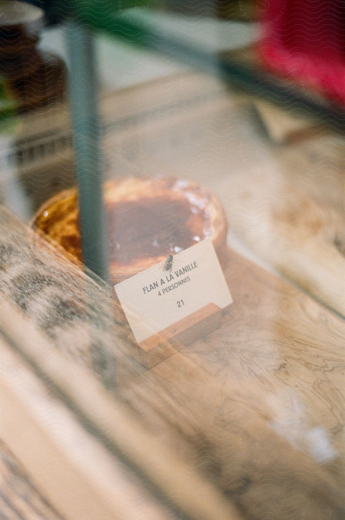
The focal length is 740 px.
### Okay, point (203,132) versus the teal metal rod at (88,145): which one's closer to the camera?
the teal metal rod at (88,145)

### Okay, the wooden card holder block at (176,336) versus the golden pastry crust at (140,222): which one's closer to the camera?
the wooden card holder block

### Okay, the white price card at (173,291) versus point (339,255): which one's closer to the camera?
the white price card at (173,291)

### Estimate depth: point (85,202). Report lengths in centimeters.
about 64.1 cm

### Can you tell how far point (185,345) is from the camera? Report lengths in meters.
about 0.583 m

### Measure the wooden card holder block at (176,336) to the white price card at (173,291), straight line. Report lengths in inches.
about 1.4 in

